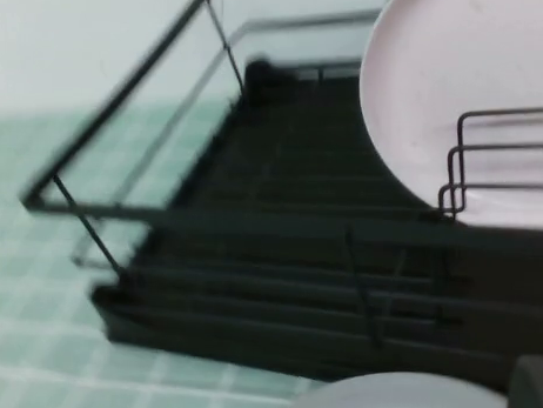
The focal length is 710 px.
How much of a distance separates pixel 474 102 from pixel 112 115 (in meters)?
0.24

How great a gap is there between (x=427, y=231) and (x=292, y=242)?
0.18 m

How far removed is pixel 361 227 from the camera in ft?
1.05

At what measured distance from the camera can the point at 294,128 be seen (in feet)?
1.91

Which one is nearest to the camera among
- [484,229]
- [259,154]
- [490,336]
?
[484,229]

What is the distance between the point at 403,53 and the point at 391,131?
0.156 ft

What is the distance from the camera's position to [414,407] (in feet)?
1.19

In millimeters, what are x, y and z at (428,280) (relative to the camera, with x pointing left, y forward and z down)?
(-93, 424, 46)

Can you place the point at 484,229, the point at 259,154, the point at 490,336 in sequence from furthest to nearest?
1. the point at 259,154
2. the point at 490,336
3. the point at 484,229

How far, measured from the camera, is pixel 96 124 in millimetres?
484

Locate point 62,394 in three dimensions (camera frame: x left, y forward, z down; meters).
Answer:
(0.130, 0.446, 0.119)

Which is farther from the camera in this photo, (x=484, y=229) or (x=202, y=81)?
(x=202, y=81)

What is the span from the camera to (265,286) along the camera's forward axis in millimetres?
453

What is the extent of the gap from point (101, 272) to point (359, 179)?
7.92 inches

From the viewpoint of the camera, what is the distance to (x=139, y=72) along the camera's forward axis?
52.5cm

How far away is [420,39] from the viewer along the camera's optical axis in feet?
1.36

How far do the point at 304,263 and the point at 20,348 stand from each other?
204 millimetres

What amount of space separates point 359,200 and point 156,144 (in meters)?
0.23

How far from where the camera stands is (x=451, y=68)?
0.42m

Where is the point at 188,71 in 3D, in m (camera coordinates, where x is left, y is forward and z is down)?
(0.080, 0.689, -0.129)

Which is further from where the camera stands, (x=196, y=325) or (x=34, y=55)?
(x=34, y=55)

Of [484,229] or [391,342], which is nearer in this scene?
[484,229]

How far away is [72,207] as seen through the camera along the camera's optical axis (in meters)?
0.42
